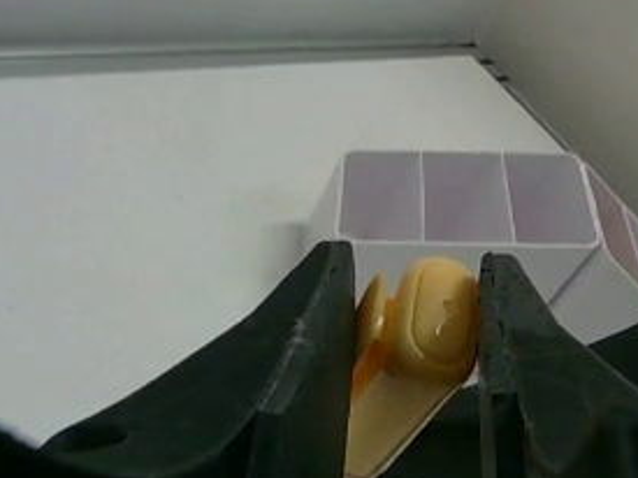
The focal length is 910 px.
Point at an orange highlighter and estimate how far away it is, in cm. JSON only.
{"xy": [421, 332], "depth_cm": 12.0}
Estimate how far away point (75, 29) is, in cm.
67.5
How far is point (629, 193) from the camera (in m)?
0.96
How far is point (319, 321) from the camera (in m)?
0.11
